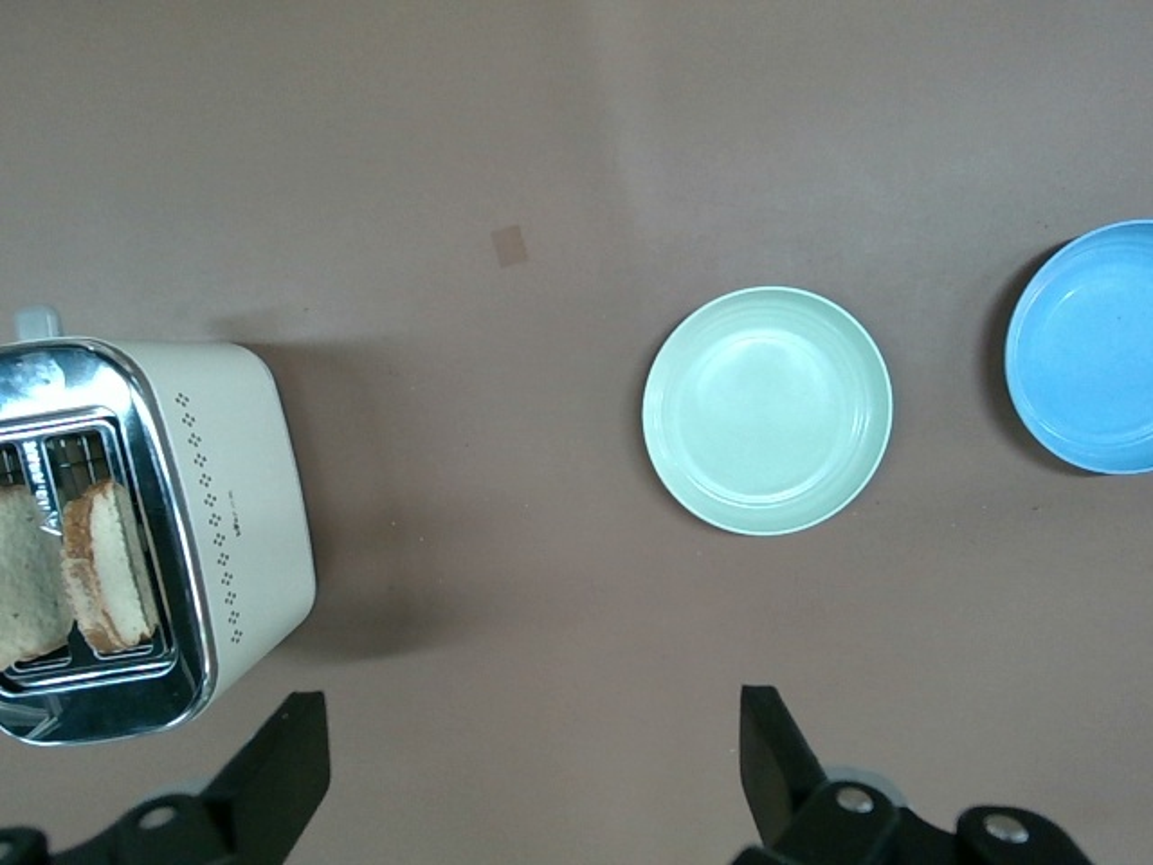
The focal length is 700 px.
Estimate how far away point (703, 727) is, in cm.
61.2
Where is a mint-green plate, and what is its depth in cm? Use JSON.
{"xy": [766, 413], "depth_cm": 56.9}
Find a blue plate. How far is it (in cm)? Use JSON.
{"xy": [1078, 346], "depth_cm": 55.7}
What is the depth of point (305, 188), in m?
0.561
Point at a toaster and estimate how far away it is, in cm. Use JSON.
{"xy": [177, 422], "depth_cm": 43.0}
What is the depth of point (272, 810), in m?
0.123
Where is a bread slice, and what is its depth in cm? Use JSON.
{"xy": [105, 572], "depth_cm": 40.4}
